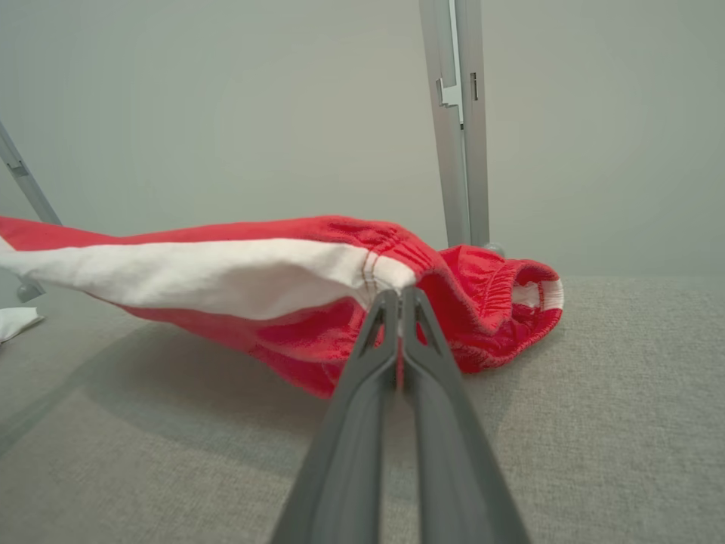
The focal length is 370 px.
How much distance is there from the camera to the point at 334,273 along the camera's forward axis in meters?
0.12

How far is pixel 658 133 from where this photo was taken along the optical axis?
0.44 meters

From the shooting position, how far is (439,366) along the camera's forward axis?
0.07m

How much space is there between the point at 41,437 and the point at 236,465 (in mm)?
156

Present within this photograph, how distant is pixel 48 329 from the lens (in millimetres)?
395

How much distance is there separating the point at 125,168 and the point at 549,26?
80.1cm

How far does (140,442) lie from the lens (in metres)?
0.23

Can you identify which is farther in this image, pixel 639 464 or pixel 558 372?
pixel 558 372

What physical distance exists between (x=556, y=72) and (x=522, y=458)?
47.6cm

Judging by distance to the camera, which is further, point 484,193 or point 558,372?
point 484,193

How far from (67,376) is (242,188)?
470mm

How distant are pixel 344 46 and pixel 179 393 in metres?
0.49

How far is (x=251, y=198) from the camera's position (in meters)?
0.71

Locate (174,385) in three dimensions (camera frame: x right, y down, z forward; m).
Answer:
(-0.129, 0.079, 0.264)

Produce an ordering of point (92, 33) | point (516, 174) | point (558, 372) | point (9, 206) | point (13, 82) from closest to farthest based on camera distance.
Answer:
point (558, 372) → point (516, 174) → point (92, 33) → point (13, 82) → point (9, 206)

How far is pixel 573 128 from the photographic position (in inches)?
18.72

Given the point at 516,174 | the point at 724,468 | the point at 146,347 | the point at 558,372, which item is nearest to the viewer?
the point at 724,468

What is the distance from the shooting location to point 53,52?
2.283ft

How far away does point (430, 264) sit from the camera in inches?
4.40

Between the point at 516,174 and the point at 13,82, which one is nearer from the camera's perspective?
the point at 516,174

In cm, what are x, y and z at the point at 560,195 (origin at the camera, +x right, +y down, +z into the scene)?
(29.1, -11.2, 52.5)

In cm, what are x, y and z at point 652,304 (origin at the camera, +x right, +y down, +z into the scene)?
(20.0, 2.2, 24.1)

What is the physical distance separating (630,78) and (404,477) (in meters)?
0.52
